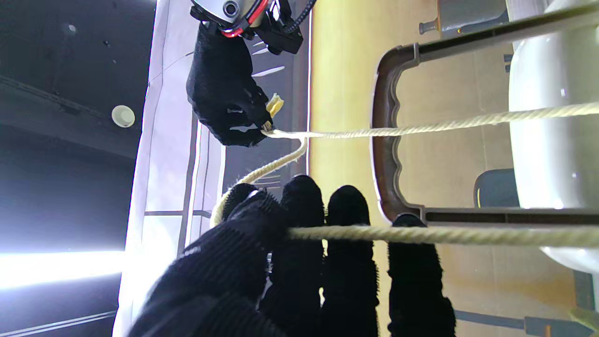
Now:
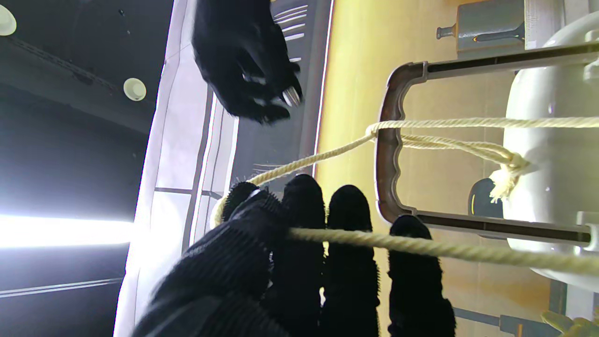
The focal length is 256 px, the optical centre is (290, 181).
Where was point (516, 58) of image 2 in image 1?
[518, 28]
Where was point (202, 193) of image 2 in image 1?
[193, 213]
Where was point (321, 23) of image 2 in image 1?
[302, 30]
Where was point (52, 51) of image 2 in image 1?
[38, 85]
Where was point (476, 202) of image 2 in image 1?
[482, 195]
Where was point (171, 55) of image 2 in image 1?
[155, 77]
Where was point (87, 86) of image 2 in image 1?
[75, 117]
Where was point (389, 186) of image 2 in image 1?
[391, 183]
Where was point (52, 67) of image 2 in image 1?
[38, 100]
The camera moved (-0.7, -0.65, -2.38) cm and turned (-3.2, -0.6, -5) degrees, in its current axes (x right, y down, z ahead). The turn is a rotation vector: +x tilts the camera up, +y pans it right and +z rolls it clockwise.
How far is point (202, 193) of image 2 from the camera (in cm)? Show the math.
Same point in image 1: (193, 213)
Lens distortion: small
With the camera's turn undone = (193, 213) rotated by (3.2, 0.6, 5) degrees = (195, 190)
Disparity in x = 195 - 202 = -7 px, too small to triangulate
Estimated depth ≈ 58.6 cm
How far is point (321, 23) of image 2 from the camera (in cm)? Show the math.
Same point in image 1: (302, 30)
Lens distortion: small
With the camera's turn undone = (302, 30) rotated by (3.2, 0.6, 5) degrees = (319, 12)
Disparity in y = 12 - 23 = -11 px
Pixels from centre = 12 - 181 = -169 px
Depth = (focal length × move down - pixels from centre × move ahead) / disparity = (256 × (-0.65) - (-169) × (-2.38)) / (-11) = (-166.4 - 402.22) / (-11) = -568.62 / (-11) = 51.7 cm
